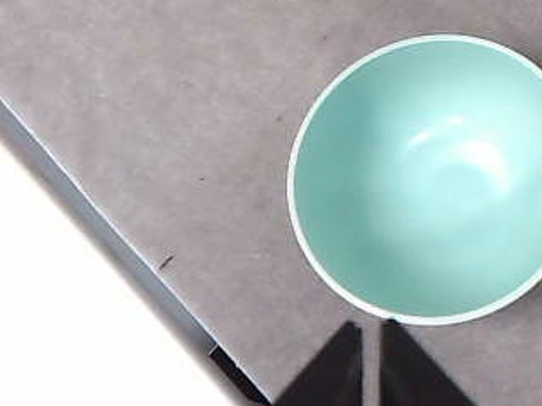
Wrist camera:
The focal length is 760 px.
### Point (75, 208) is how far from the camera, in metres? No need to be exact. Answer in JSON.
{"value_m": 0.43}

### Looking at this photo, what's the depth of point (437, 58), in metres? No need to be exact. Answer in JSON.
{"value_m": 0.33}

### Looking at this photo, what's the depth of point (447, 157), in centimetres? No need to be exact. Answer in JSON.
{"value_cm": 35}

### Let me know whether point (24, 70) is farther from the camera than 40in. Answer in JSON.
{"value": false}

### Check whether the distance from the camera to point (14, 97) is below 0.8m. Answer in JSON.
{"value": true}

